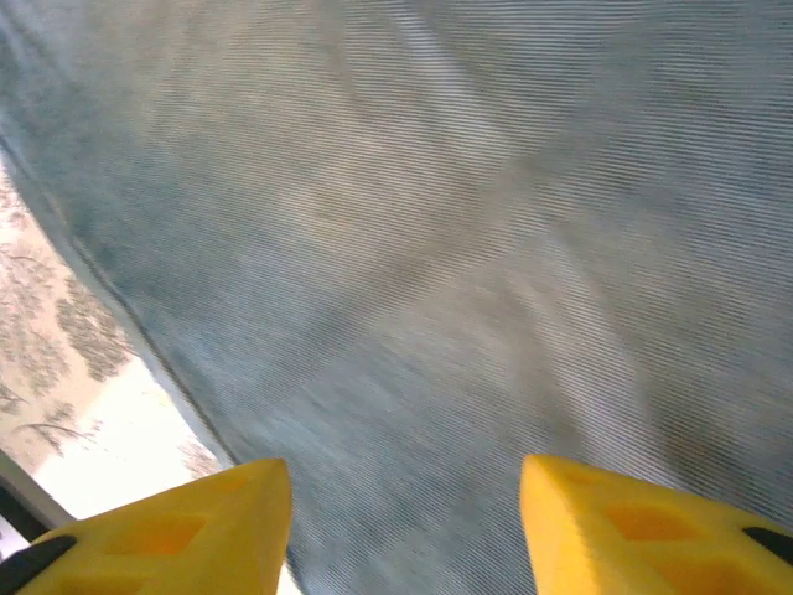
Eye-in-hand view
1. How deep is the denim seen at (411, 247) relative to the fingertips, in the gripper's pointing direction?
2.9 inches
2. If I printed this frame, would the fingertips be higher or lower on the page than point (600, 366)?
lower
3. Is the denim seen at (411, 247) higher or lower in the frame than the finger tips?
higher
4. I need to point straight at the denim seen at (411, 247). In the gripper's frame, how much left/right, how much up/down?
0.1 inches right, then 0.9 inches up
